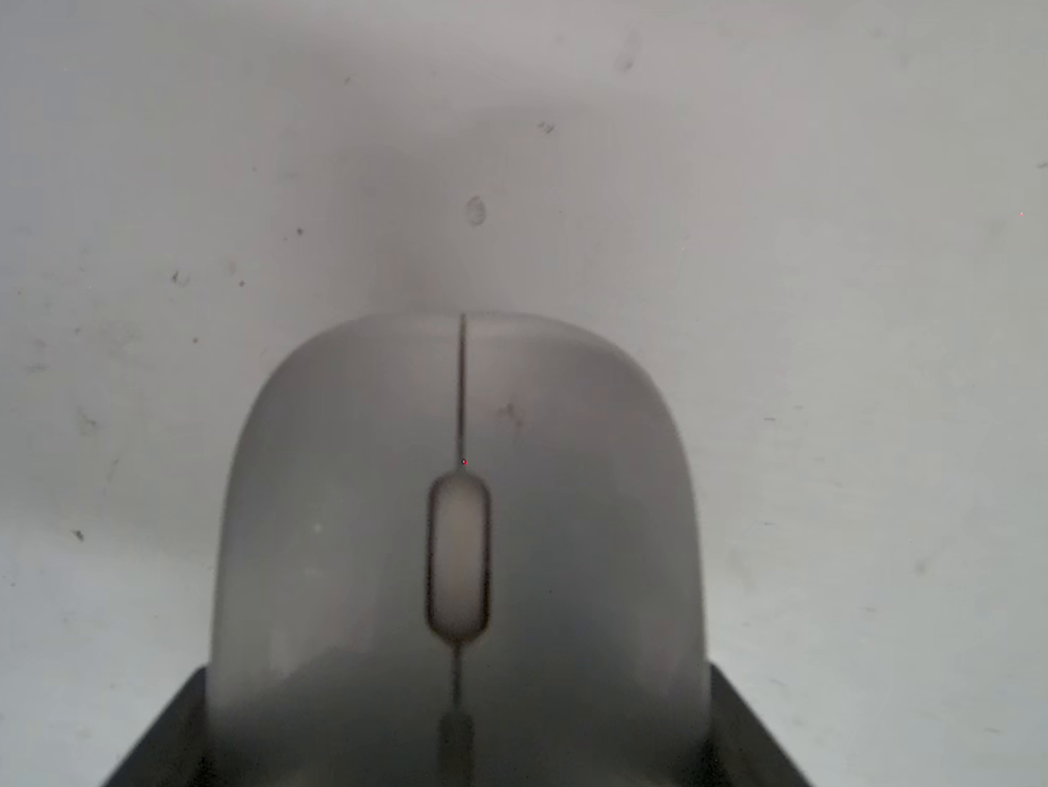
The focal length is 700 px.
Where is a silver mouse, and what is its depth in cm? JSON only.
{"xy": [458, 678], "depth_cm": 6.4}
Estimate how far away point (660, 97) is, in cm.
15.4
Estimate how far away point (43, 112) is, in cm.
15.1
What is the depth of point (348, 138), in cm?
15.2
